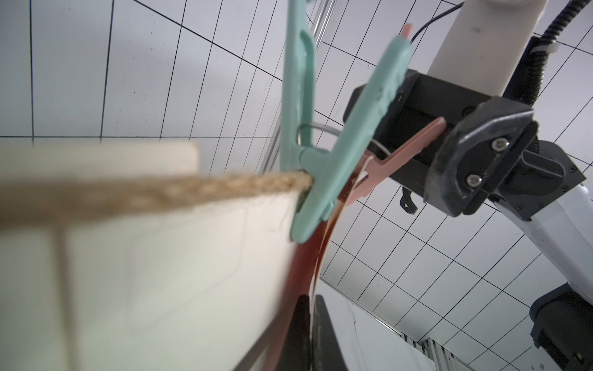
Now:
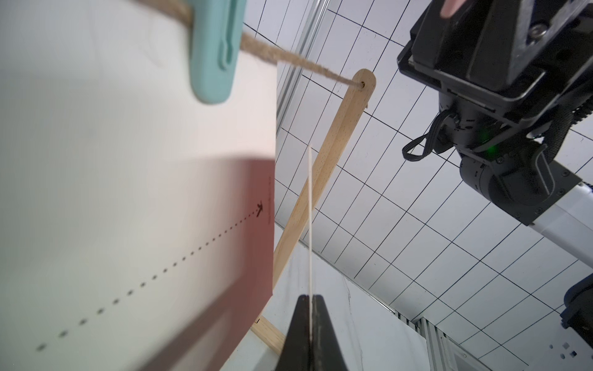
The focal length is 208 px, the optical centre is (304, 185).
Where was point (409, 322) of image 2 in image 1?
[415, 344]
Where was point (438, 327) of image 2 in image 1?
[445, 347]
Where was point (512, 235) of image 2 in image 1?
[511, 251]
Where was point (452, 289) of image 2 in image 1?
[456, 308]
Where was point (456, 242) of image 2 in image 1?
[457, 260]
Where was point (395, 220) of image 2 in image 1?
[396, 240]
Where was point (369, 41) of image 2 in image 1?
[362, 71]
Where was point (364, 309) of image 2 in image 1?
[370, 334]
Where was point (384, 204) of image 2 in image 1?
[384, 224]
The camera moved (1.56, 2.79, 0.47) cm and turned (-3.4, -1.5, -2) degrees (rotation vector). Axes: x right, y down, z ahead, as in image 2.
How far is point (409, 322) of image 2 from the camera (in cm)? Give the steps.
In image 1: (415, 344)
Lens distortion: small, but non-square pixels can throw off triangulation
Depth ≈ 64.0 cm
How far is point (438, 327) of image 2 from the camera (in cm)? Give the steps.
In image 1: (445, 347)
Lens distortion: small, but non-square pixels can throw off triangulation
Depth ≈ 63.7 cm
